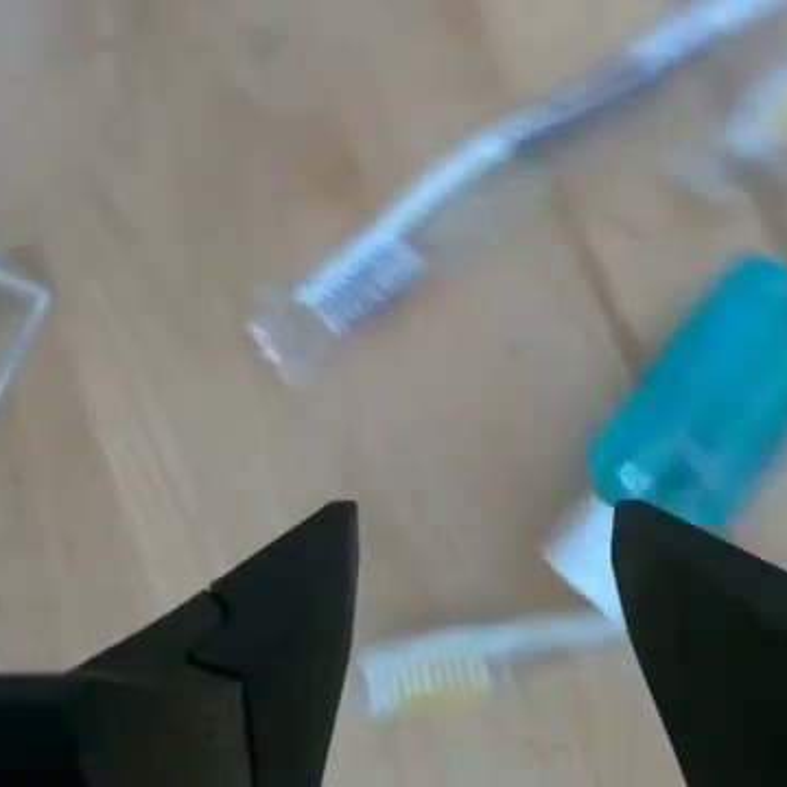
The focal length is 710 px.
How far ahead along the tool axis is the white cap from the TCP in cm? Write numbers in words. six centimetres
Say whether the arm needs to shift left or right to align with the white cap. right
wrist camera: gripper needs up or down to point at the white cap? down
